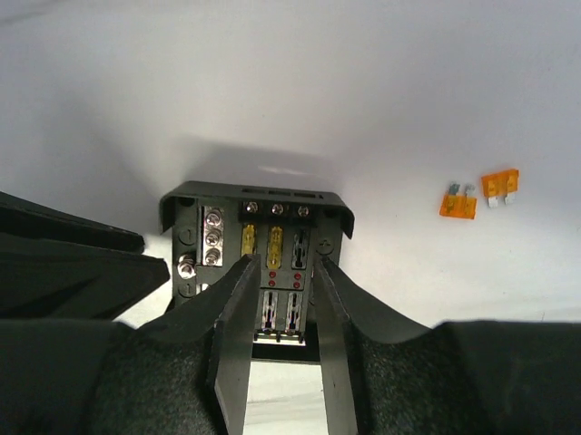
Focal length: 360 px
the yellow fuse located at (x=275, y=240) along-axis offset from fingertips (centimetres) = 2.0
